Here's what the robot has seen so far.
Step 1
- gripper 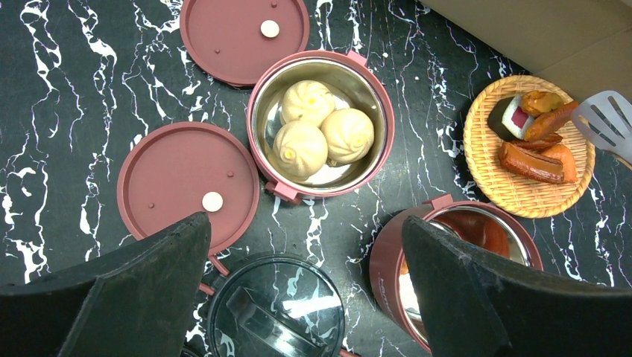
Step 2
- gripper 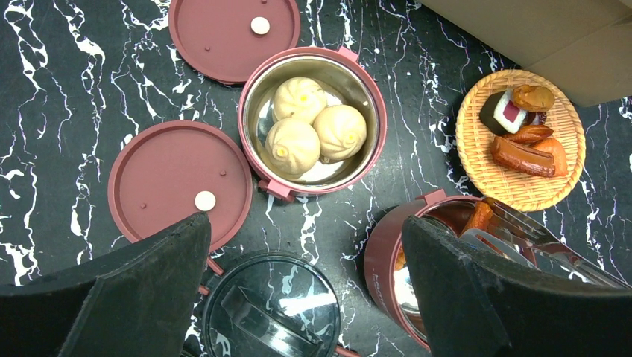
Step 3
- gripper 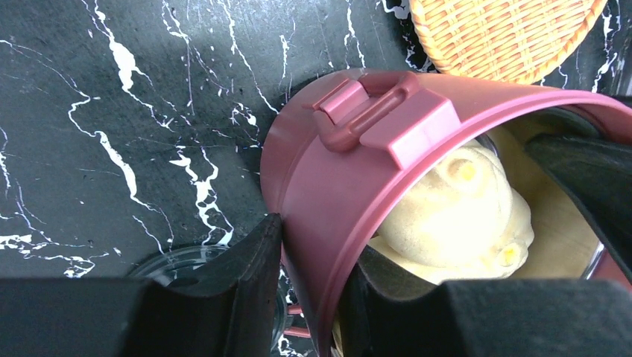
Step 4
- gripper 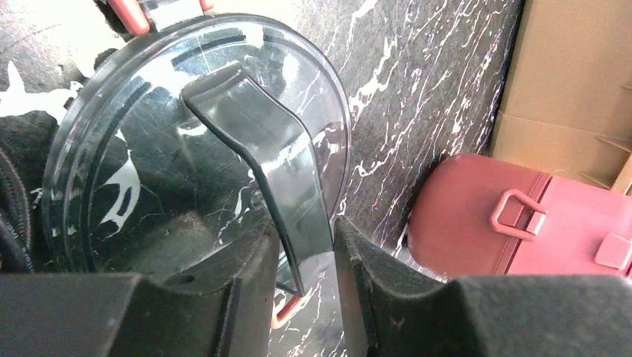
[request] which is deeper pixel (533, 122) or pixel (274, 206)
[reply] Pixel (533, 122).
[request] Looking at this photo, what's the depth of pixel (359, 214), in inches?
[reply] Approximately 10.2 inches.
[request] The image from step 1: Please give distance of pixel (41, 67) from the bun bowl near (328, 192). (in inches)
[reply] Approximately 13.0 inches.
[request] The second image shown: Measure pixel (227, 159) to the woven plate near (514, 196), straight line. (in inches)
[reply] Approximately 13.5 inches.
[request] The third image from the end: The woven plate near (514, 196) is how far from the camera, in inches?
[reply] Approximately 15.3 inches.
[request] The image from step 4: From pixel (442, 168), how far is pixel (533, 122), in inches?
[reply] Approximately 8.1 inches.
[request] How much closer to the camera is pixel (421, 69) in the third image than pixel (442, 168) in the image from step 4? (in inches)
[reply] 3.1 inches.
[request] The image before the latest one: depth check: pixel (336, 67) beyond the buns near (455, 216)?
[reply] Yes.
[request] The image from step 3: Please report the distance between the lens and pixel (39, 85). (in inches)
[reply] Approximately 7.3 inches.
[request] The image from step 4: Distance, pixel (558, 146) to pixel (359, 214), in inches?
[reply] Approximately 13.4 inches.
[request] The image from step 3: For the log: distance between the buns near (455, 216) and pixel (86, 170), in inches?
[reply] Approximately 8.7 inches.
